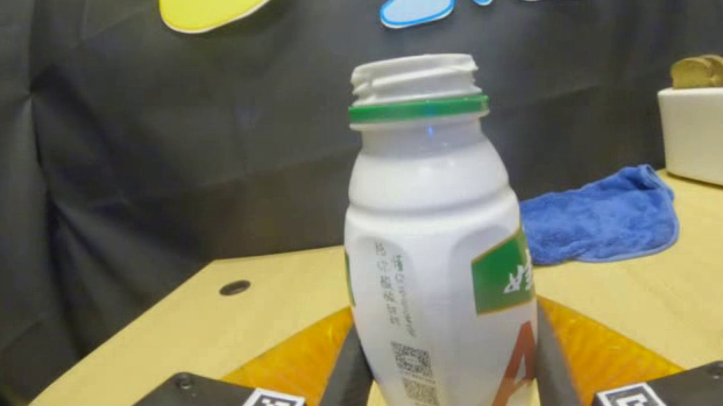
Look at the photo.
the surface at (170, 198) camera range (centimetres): 68.0
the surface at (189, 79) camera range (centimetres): 59.7
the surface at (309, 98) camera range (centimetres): 57.6
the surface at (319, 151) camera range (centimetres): 60.2
